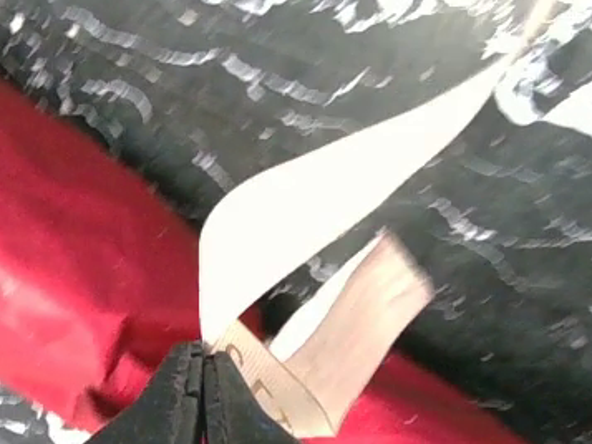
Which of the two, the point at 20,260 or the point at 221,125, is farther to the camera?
the point at 221,125

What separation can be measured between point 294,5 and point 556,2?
0.101m

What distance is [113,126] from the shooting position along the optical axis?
0.363 m

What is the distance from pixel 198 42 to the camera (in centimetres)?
33.1

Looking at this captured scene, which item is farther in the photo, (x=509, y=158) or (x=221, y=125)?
(x=221, y=125)

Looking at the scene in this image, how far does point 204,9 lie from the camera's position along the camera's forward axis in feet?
1.068

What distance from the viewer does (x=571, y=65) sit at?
0.927 ft

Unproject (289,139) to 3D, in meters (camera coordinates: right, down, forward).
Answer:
(-0.004, -0.037, 0.332)

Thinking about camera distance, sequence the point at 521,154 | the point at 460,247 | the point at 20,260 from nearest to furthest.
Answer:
the point at 20,260 → the point at 521,154 → the point at 460,247

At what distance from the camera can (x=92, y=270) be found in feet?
0.944

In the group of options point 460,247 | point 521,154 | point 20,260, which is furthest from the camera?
point 460,247

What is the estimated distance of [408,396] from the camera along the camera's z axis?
0.925 feet

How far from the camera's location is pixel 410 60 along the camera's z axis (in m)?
0.302

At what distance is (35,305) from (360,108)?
159mm

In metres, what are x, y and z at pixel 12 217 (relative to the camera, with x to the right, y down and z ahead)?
(-0.116, -0.002, 0.282)

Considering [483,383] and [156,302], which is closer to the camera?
[156,302]

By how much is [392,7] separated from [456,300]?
0.129m

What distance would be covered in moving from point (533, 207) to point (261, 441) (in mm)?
239

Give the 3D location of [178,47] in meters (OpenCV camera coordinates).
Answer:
(-0.056, -0.081, 0.336)

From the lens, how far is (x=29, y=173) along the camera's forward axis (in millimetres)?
299

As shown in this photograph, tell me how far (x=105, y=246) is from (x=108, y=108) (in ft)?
0.308

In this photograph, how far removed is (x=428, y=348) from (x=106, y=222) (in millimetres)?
159

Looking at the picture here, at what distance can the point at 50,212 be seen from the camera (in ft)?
0.957
